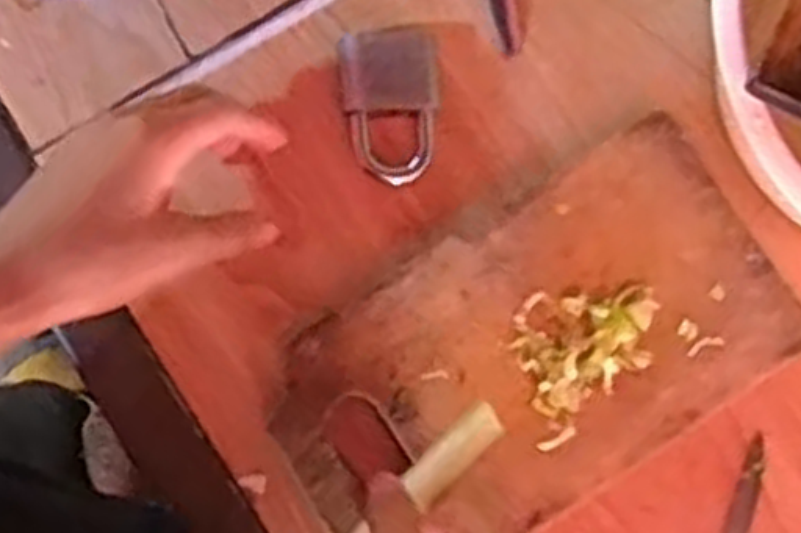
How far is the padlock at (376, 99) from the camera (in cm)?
56.7
